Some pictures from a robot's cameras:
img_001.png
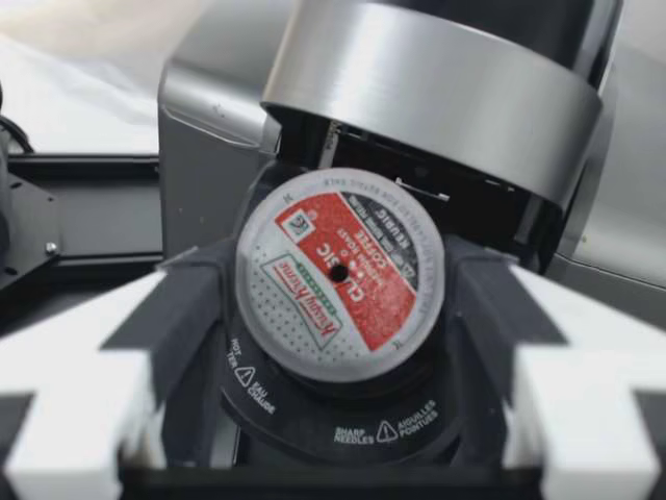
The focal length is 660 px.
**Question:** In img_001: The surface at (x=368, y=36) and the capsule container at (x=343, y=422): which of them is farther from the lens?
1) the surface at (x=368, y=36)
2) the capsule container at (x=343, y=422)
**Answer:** 2) the capsule container at (x=343, y=422)

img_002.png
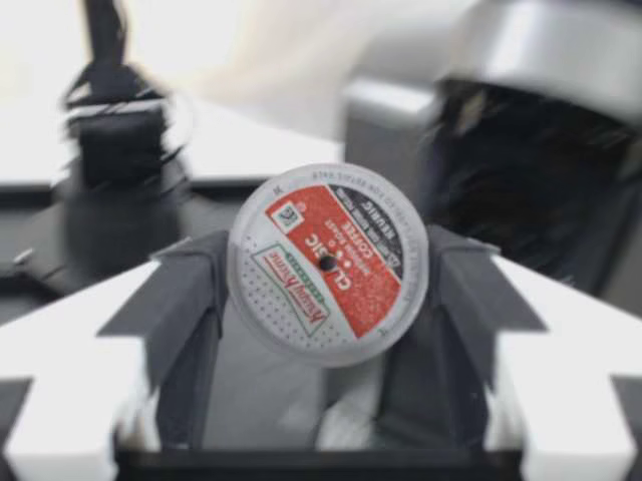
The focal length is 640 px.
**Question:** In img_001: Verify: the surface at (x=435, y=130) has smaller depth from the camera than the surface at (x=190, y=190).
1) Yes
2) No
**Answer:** 1) Yes

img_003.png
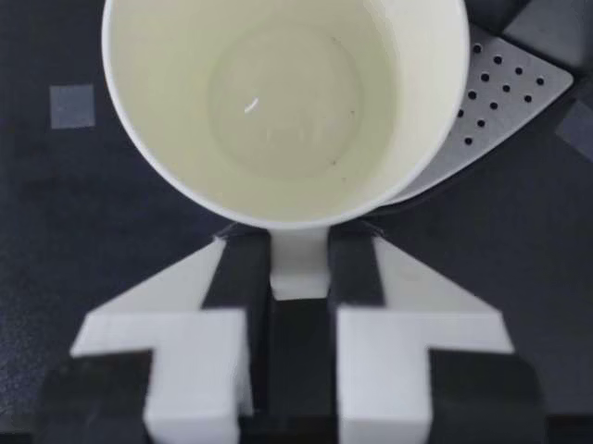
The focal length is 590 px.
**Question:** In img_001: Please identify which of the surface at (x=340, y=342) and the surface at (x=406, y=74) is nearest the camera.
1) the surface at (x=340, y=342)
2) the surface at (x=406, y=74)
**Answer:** 1) the surface at (x=340, y=342)

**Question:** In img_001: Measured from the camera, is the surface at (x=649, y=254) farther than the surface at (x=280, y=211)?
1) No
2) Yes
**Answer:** 2) Yes

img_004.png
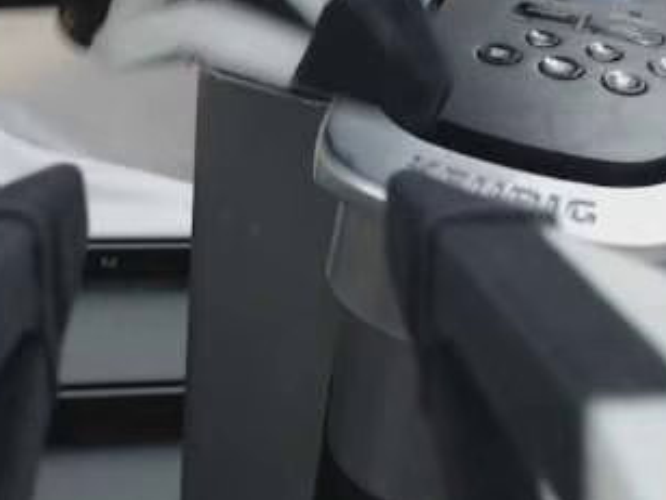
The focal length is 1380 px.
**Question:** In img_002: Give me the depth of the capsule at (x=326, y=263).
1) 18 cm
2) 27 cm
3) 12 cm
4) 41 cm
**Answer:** 3) 12 cm

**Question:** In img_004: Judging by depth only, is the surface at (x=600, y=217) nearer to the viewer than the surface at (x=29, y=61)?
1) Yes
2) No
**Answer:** 1) Yes

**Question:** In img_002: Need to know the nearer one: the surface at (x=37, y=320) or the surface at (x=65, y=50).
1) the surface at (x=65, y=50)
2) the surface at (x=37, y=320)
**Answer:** 2) the surface at (x=37, y=320)

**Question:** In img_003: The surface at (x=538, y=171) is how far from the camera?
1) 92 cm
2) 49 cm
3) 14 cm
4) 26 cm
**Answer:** 4) 26 cm

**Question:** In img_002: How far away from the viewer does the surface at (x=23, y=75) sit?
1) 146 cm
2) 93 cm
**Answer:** 2) 93 cm

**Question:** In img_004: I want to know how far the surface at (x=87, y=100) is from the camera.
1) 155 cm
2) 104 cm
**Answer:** 2) 104 cm

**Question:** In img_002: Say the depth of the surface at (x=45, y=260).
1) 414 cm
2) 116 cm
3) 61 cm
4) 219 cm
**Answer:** 3) 61 cm

